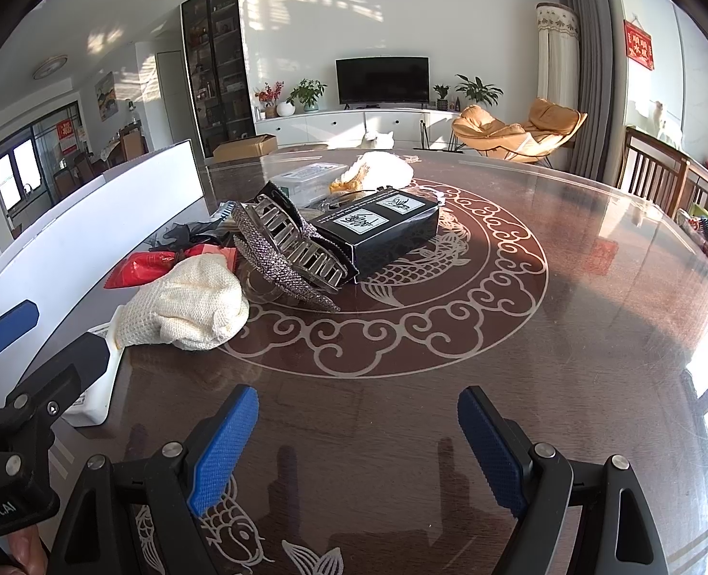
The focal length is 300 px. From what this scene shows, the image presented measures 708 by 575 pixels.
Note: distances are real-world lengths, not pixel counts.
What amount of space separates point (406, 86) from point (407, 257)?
9.207ft

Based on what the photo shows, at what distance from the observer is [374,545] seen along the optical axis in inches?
3.42

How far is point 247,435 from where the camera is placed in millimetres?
96

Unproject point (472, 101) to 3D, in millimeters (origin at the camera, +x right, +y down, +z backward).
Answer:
(1088, -1755, -2211)

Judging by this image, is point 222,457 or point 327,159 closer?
point 222,457

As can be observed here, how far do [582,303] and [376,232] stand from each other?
17.6 centimetres

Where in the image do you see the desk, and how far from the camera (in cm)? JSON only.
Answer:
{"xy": [591, 316], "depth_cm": 17.6}

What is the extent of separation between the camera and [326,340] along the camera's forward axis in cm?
17.9

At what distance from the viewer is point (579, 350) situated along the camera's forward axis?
0.504 feet

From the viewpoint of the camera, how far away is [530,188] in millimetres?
381

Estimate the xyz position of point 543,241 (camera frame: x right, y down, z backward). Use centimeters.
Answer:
(19.5, -5.1, -25.9)

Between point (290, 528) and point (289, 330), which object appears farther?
point (289, 330)

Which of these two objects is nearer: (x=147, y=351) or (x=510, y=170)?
(x=147, y=351)

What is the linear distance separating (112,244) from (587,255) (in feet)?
1.83

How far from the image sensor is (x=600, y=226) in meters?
0.29

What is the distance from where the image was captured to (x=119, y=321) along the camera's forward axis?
16.8 cm

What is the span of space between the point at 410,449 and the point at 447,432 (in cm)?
2.0

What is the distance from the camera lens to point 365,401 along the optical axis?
145mm
